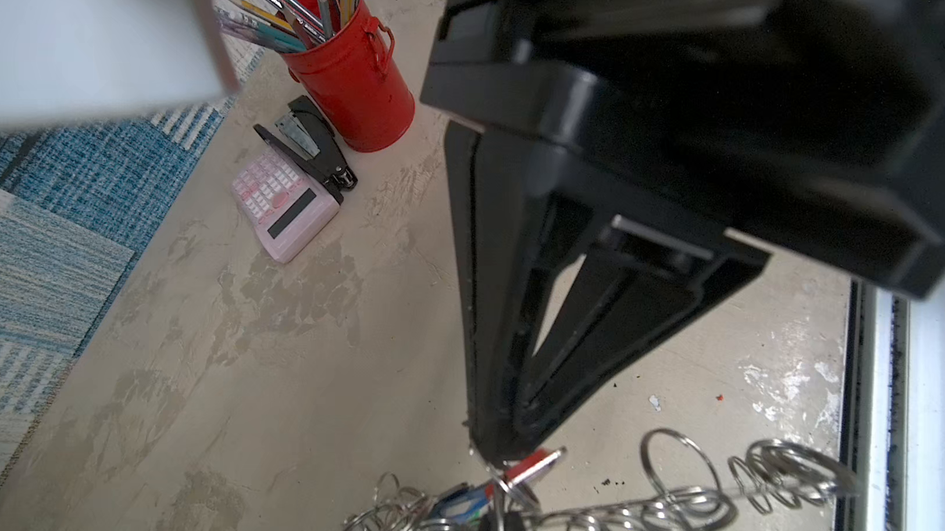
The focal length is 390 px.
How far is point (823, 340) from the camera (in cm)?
26.9
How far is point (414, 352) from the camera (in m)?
0.34
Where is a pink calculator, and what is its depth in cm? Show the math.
Location: (286, 204)
Endpoints: (254, 228), (306, 175)
Size in the image = sqrt((306 - 254)^2 + (228 - 175)^2) = 74 px
Physical size ≈ 7.6 cm
Depth = focal length * physical size / size in the image = 390 * 7.6 / 74 = 40.1 cm
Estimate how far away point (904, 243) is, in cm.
5.5
